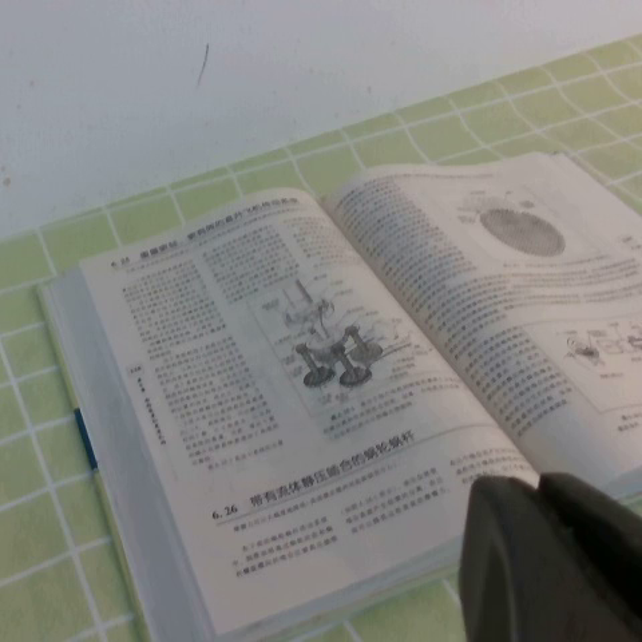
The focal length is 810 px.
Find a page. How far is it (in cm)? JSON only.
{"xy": [318, 444], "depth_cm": 38.8}
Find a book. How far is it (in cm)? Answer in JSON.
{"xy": [301, 371], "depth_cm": 42.5}
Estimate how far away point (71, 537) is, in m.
0.383
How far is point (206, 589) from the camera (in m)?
0.345
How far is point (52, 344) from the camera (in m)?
0.483
